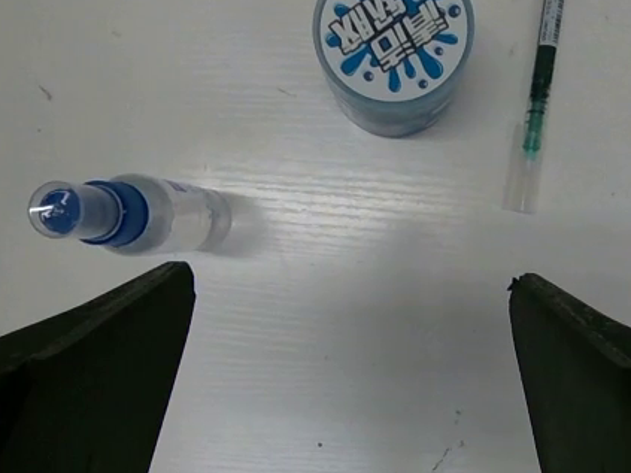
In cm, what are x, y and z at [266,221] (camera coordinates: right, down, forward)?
(-2.4, -0.8, 30.2)

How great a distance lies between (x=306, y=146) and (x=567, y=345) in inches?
8.38

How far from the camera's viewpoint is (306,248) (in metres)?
0.299

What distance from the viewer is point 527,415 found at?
0.284 m

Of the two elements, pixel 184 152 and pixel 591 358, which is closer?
pixel 591 358

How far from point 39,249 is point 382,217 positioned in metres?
0.180

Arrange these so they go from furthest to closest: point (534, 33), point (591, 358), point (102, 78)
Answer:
point (102, 78) → point (534, 33) → point (591, 358)

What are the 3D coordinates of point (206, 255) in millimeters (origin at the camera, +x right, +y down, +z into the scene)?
(-55, 10, 306)

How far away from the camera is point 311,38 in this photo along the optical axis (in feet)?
0.978

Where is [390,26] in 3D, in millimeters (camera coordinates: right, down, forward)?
(29, -82, 224)

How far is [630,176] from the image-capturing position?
0.276 metres

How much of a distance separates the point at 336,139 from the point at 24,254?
0.174 metres

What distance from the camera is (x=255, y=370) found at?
11.93 inches

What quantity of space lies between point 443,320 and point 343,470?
0.091m

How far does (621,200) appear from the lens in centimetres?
27.7

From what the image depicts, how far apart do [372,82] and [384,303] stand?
0.382ft

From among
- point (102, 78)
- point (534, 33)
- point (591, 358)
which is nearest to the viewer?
point (591, 358)

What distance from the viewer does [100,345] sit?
0.107m

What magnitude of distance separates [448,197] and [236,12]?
14.5cm

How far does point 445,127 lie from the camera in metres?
0.289

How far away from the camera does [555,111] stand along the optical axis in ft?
0.922

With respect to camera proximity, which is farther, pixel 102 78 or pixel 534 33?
pixel 102 78

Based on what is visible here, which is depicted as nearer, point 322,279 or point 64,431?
point 64,431
